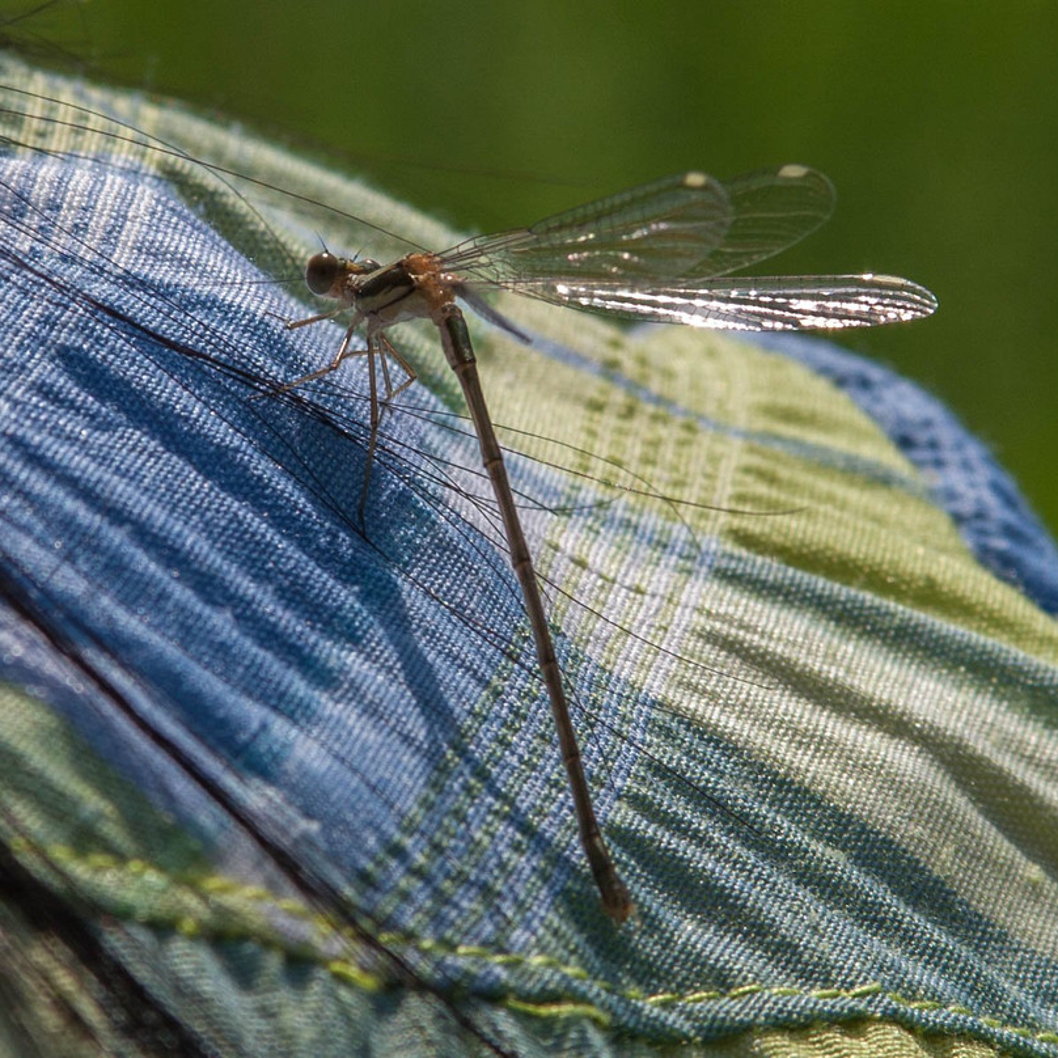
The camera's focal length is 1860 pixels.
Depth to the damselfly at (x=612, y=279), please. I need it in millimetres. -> 90 millimetres
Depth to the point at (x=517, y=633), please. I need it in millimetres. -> 67 millimetres
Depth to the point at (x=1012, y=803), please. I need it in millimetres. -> 71 millimetres
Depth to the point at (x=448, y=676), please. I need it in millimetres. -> 64 millimetres
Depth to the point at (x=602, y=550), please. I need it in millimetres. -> 72 millimetres
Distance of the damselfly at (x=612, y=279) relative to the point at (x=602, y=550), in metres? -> 0.023 metres
